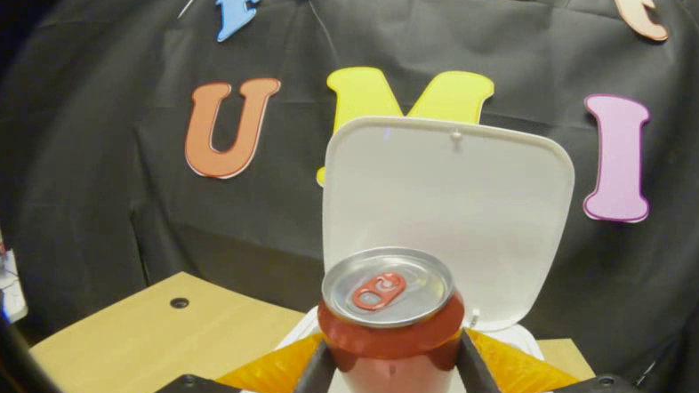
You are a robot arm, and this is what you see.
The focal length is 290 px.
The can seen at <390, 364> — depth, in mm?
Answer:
90 mm.
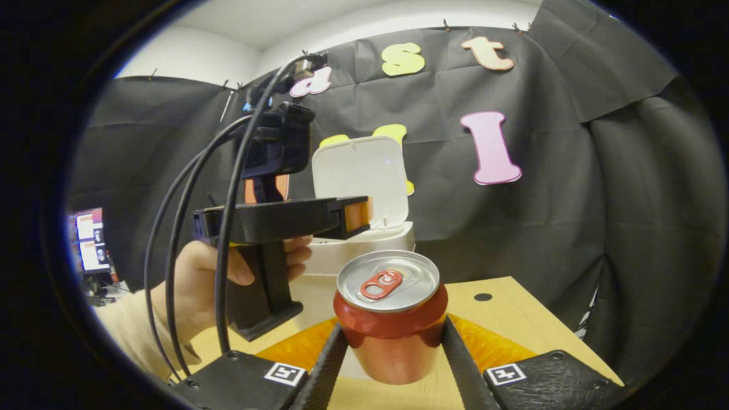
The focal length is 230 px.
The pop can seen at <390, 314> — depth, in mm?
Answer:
92 mm.
